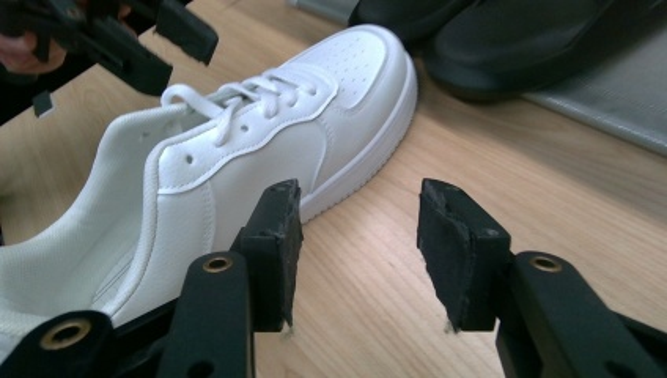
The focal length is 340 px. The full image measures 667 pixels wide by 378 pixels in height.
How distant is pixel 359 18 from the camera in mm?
280

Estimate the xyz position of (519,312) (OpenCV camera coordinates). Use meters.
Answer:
(0.038, 0.025, 0.068)

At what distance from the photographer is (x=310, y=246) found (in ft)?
0.71

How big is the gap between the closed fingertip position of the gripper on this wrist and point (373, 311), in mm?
97

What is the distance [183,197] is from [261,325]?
0.09m

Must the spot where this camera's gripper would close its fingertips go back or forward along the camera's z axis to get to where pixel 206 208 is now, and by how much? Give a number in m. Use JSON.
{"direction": "forward", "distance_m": 0.043}

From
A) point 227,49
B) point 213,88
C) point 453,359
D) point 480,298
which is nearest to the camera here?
point 480,298

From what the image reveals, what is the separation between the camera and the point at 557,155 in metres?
0.21

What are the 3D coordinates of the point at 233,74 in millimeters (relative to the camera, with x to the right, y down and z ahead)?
(-99, -114, 343)

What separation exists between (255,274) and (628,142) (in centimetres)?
23.9

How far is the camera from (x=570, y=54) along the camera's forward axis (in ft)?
0.69

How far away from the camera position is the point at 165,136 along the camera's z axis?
0.17m

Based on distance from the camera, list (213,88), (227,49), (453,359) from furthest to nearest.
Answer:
1. (227,49)
2. (213,88)
3. (453,359)

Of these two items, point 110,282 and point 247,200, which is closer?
point 247,200

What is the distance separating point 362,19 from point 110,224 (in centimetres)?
23.3

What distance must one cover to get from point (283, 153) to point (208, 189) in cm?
4.3

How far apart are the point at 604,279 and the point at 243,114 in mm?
198

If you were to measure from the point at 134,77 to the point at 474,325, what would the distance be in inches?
7.60

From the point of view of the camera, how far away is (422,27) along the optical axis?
258 millimetres

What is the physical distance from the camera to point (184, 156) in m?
0.15

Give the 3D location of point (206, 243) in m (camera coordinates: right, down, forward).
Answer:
(-0.059, 0.026, 0.161)

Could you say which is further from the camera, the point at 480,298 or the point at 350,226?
the point at 350,226

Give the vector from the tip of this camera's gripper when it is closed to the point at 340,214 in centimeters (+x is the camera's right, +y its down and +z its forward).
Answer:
(-0.4, 1.1, 11.3)

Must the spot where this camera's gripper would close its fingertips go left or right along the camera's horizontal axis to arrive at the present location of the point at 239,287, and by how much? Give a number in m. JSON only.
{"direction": "left", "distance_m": 0.026}

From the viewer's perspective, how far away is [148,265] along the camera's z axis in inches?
5.85

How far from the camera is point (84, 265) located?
0.608ft
